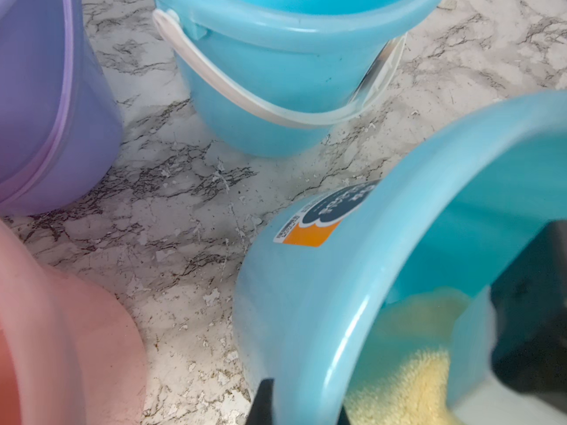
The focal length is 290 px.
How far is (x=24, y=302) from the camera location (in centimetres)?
9.4

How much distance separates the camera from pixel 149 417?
0.239 metres

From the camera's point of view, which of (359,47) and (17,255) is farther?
(359,47)

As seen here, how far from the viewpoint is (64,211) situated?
27.5cm

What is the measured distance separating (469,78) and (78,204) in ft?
1.567

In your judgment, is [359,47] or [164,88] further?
[164,88]

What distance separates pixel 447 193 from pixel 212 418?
0.867 feet

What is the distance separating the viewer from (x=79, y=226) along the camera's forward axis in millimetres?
273

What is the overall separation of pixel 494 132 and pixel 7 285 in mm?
144

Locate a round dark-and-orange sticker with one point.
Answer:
(324, 216)

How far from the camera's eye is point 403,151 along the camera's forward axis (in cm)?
34.4

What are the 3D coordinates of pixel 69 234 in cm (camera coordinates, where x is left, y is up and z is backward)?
(19.3, -1.9, -27.0)

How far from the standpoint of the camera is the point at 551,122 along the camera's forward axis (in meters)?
0.076

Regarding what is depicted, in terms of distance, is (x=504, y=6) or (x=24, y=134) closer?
(x=24, y=134)

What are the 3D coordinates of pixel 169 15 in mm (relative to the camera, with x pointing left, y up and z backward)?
(51, 84, -139)

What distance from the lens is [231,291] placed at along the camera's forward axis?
0.902 ft

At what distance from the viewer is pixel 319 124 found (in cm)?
19.5

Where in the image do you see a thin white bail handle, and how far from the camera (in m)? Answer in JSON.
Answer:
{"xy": [229, 88], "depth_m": 0.163}
